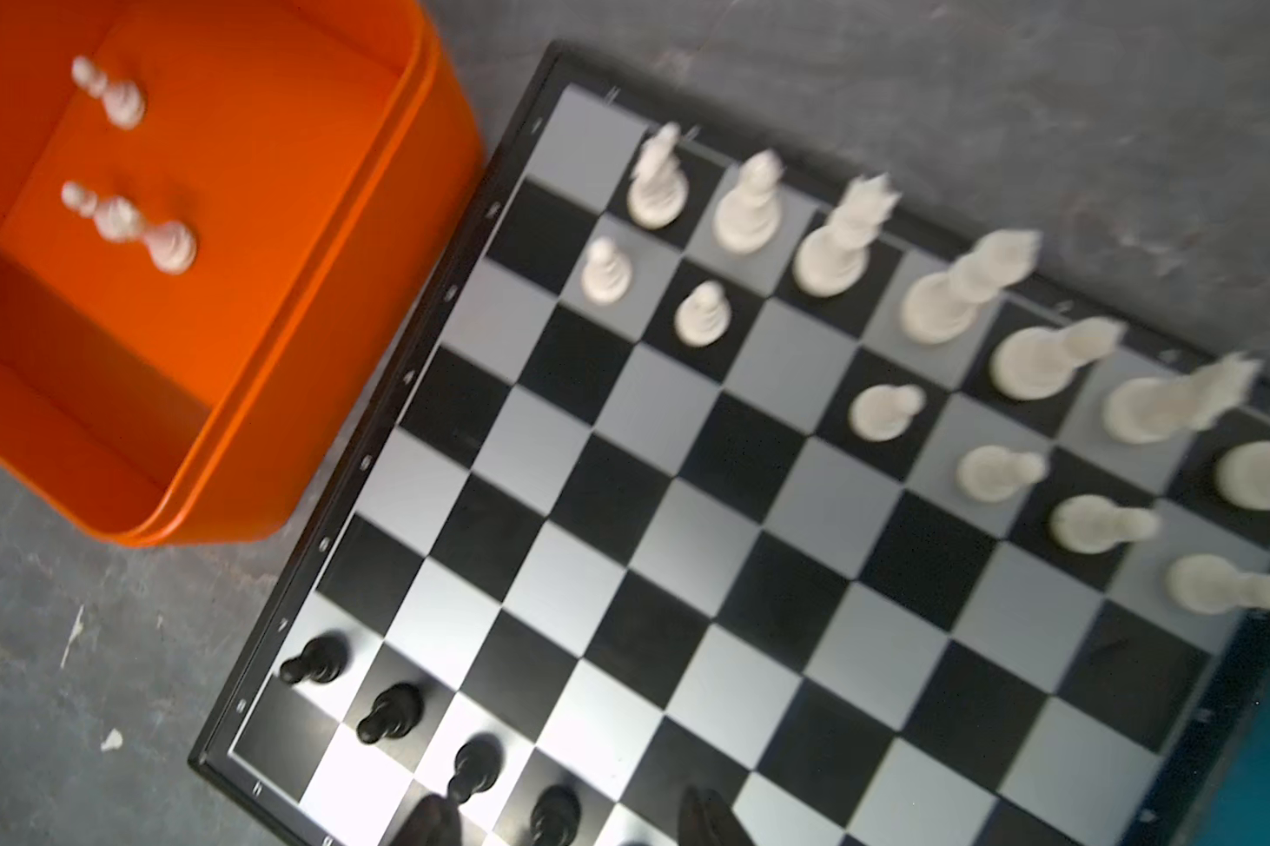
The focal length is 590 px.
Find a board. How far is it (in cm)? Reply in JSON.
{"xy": [655, 602], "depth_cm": 19.2}
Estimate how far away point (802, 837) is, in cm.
18.1
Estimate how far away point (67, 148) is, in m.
0.25
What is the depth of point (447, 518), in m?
0.20
